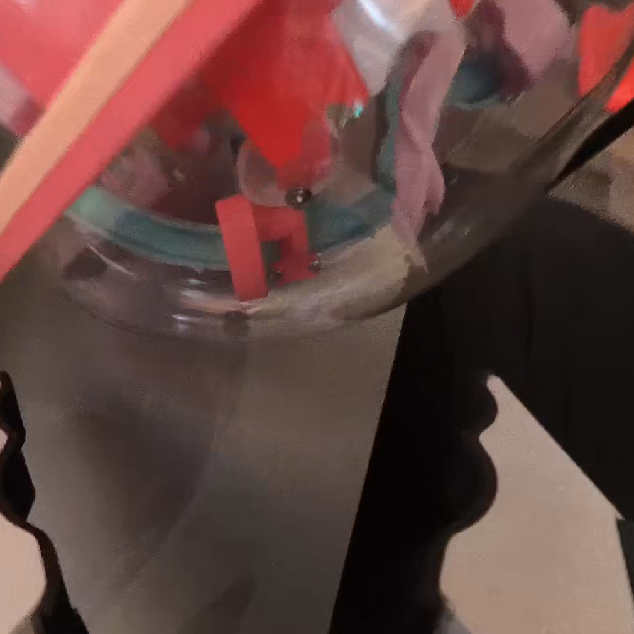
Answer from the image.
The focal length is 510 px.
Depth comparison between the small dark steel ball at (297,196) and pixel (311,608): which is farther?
pixel (311,608)
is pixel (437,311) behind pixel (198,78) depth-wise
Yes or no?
Yes
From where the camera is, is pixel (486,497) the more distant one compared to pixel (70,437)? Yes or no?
No
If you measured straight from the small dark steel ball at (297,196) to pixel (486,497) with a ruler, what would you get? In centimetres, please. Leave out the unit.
5.9
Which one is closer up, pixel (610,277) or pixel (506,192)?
pixel (506,192)
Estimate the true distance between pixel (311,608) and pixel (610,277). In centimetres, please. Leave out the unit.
27.7
